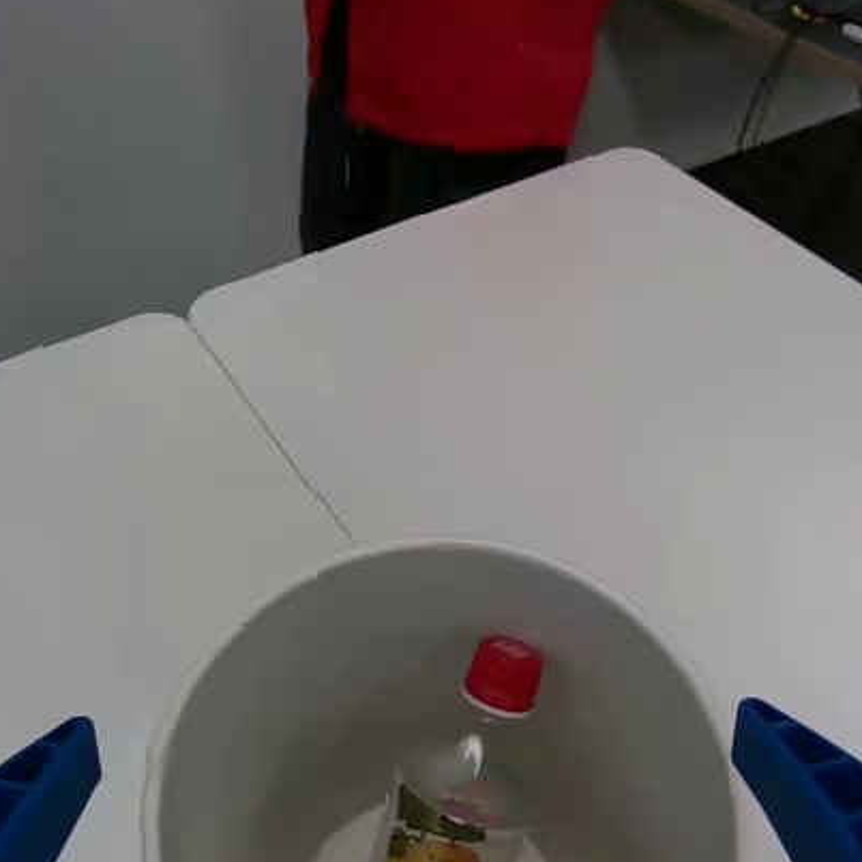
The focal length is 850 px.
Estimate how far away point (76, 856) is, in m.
0.490
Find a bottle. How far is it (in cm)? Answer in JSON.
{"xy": [447, 839], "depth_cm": 33.9}
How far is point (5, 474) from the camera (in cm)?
67.8
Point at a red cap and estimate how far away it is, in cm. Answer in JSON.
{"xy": [507, 676], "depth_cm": 36.7}
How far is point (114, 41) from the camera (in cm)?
148.3
